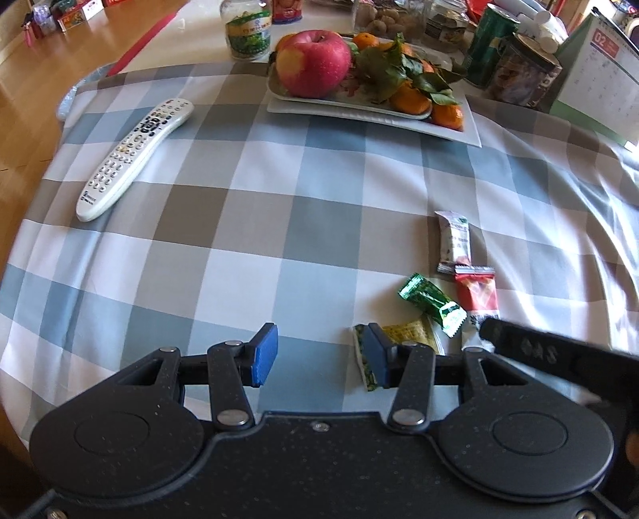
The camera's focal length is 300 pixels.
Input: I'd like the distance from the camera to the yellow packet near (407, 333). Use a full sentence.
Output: From the look of it, the yellow packet near (407, 333) is 0.210 m from the camera.
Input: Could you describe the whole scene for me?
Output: A table with a cloth over it has a remote control on the left, a few small wrapped packets on the right and a plate of fruit towards the back, with jars and a can behind it. A black gripper with two blue-tipped fingers fills the bottom of the view. Part of a wooden floor shows at the upper left.
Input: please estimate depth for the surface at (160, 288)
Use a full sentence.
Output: The camera is separated from the surface at (160, 288) by 0.232 m.
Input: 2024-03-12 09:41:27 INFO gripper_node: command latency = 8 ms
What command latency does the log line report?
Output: 8 ms
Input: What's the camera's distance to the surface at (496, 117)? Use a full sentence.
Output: From the look of it, the surface at (496, 117) is 0.338 m from the camera.
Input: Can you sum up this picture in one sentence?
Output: A black gripper with blue-tipped fingers reaches over a cloth-covered table holding a remote control, some small wrapped packets and a plate of fruit.
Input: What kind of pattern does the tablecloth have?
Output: A checked (plaid) pattern
